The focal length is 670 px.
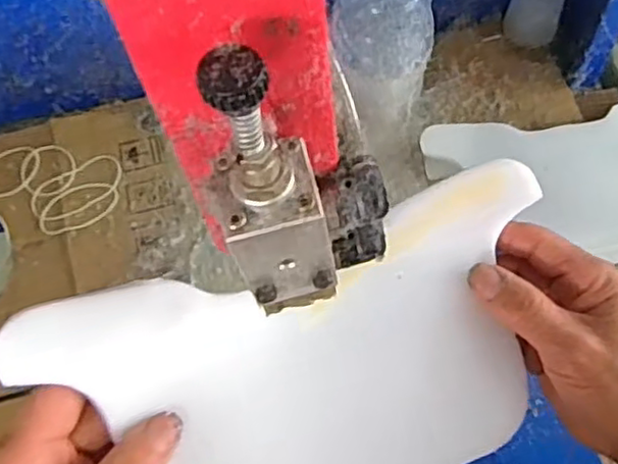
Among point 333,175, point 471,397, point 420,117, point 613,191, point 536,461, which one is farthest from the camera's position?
point 420,117

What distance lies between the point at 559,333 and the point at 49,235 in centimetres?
44.4

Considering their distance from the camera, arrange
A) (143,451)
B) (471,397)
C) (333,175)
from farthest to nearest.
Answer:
(471,397) > (143,451) > (333,175)

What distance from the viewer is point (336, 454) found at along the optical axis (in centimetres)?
33.3

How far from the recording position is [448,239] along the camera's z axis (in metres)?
0.34

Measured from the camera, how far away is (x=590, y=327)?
313mm

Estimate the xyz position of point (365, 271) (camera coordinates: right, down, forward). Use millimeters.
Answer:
(30, 21, 347)

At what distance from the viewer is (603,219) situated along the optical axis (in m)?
0.56

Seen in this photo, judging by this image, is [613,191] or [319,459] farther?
[613,191]

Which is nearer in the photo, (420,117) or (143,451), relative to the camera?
(143,451)

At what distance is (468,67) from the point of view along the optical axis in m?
0.64

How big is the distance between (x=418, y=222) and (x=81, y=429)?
0.612 feet

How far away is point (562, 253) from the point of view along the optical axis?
33.4 cm

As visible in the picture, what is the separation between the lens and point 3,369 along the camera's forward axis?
292mm

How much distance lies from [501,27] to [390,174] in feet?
0.68

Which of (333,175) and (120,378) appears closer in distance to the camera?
(333,175)

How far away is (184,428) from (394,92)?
36.2 centimetres

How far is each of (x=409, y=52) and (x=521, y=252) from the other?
24.8 centimetres

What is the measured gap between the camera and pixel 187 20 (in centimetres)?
19.0

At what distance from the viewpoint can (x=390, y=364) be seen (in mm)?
342

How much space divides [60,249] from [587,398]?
44.4 cm

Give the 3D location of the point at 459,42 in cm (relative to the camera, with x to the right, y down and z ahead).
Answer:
(14.9, -18.8, 64.9)

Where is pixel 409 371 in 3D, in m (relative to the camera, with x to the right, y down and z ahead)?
(0.052, 0.071, 0.342)
